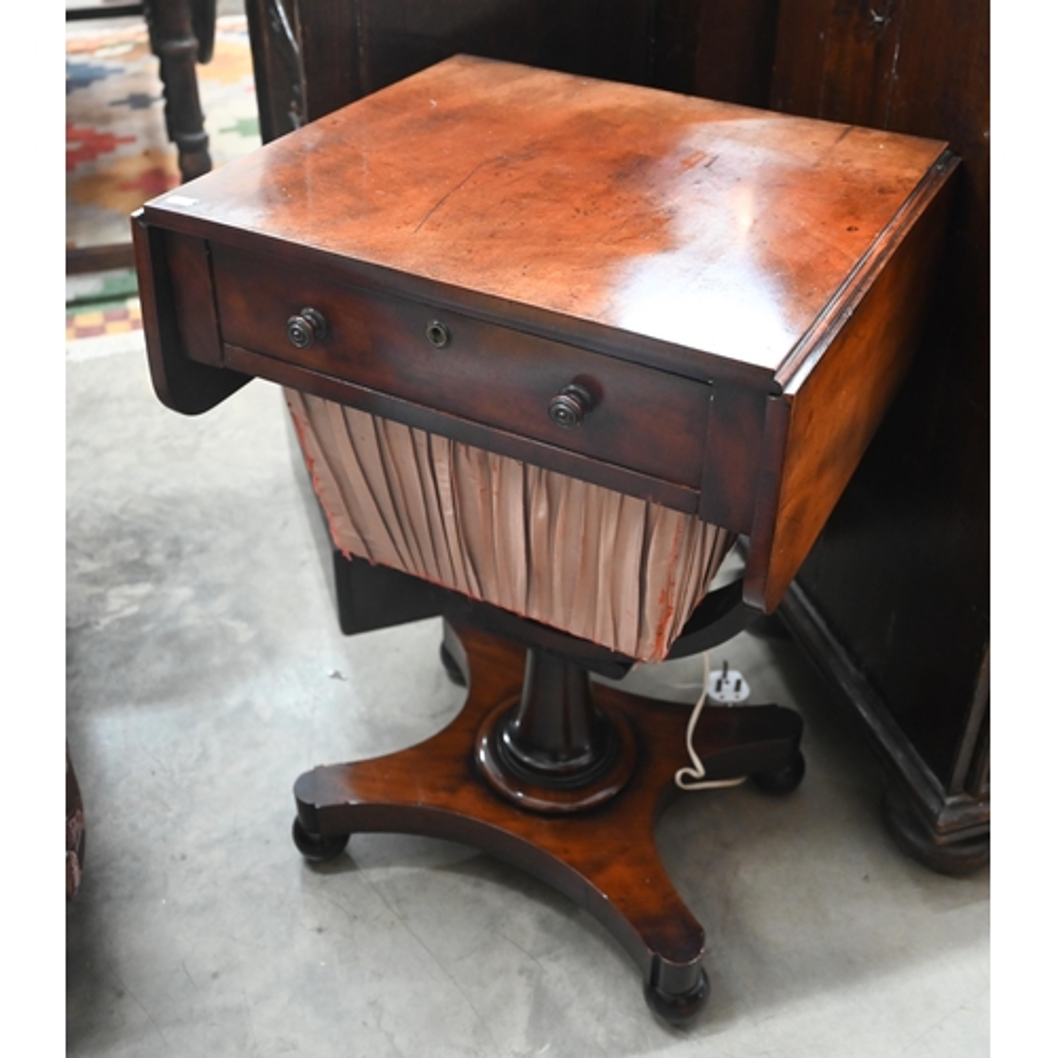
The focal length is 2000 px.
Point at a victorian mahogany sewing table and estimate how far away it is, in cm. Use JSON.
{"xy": [574, 371], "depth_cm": 157.7}
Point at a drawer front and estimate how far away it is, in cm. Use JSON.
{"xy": [466, 369], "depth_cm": 162.4}
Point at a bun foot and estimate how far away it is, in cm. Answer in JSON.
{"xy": [678, 1001], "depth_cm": 190.0}
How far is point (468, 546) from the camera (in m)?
1.837
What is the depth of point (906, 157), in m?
1.745
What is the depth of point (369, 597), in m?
2.082
